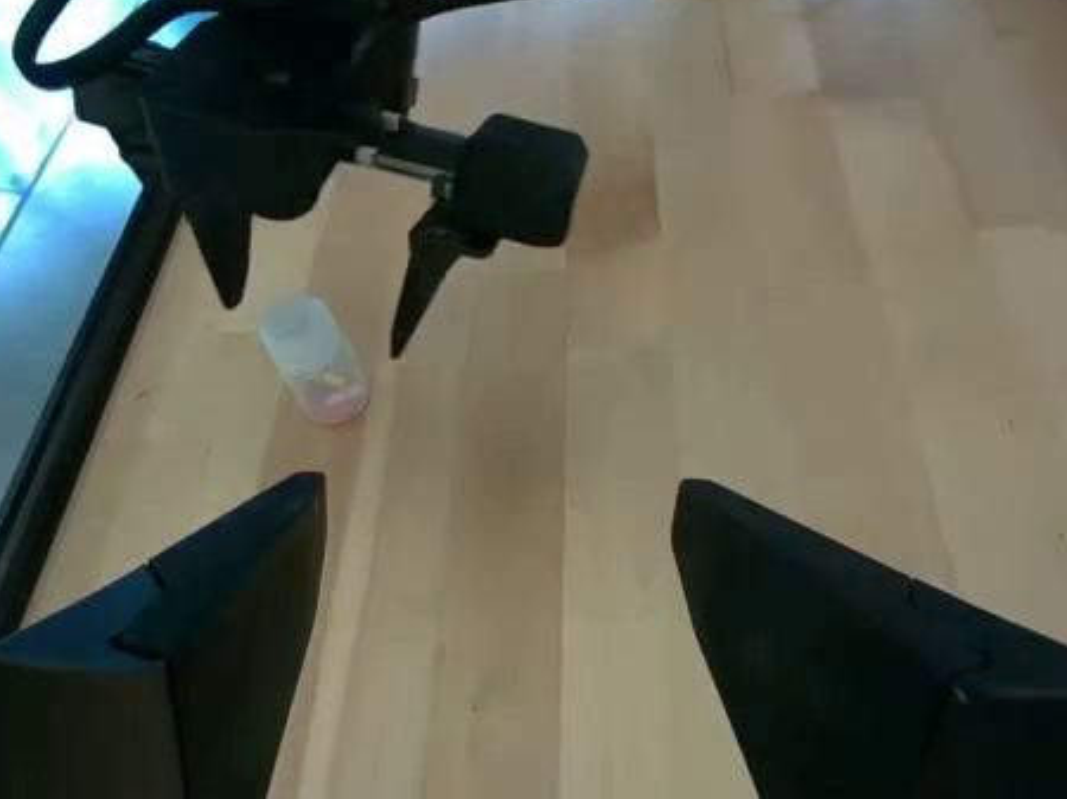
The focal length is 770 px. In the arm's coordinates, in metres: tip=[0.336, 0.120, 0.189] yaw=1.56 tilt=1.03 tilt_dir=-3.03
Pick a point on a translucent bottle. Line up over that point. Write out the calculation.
Translucent bottle: at (302, 337)
Going straight down, the gripper lands at: (587, 784)
Error right in the image ≈ -0.097 m
Error up in the image ≈ 0.165 m
Image right, in the arm's axes = (cos(yaw), sin(yaw)) = (cos(1.56), sin(1.56)) = (0.011, 1.000)
Image up, in the arm's axes = (-sin(yaw), cos(yaw)) = (-1.000, 0.011)
Move = error right × image right + error up × image up = -0.097 × (0.011, 1.000) + 0.165 × (-1.000, 0.011) = (-0.166, -0.095) m
New position = tip + move = (0.336, 0.120) + (-0.166, -0.095) = (0.170, 0.025) m
Length of the move = √((-0.166)² + (-0.095)²) = 0.191 m
Lined up to begin with (within 0.02 m)? 0.191 ≥ 0.02, so no
